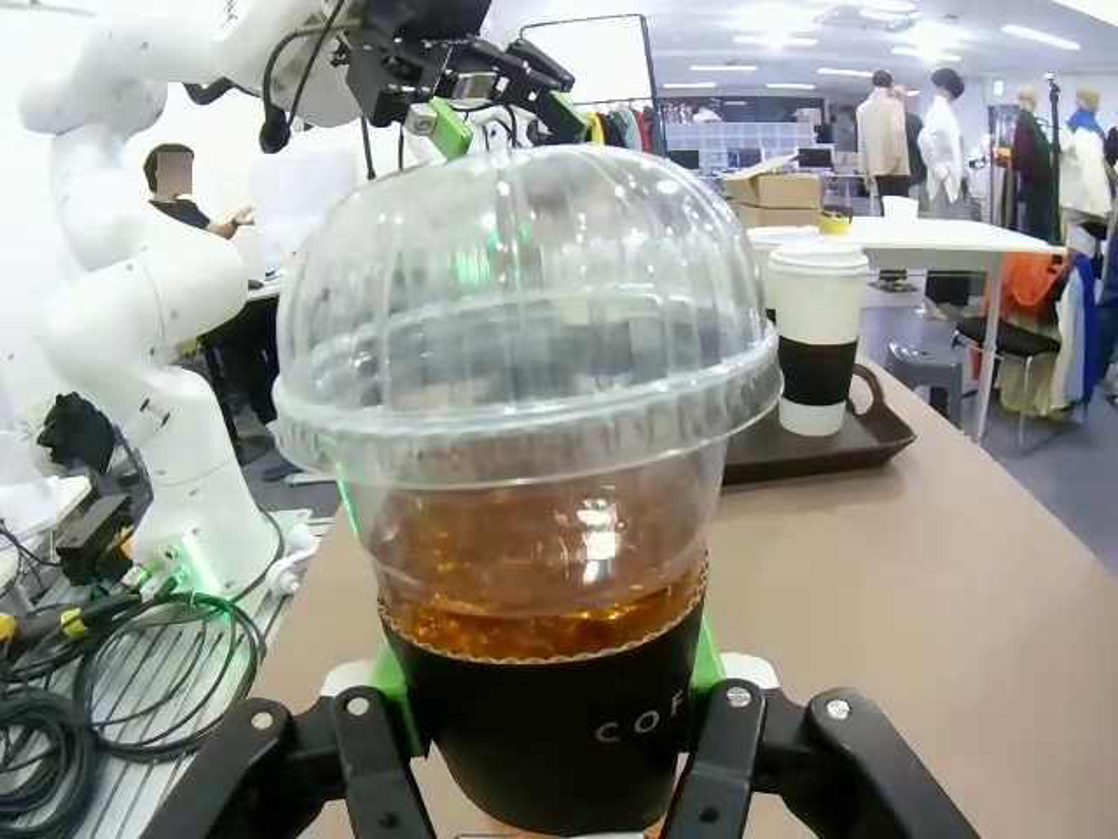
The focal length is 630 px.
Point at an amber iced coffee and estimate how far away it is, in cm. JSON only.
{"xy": [530, 341], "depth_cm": 7.9}
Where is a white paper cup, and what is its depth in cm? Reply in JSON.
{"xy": [898, 208], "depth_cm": 190.0}
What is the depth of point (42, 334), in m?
0.474
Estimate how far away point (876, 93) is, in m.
4.152
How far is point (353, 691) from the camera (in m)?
0.102
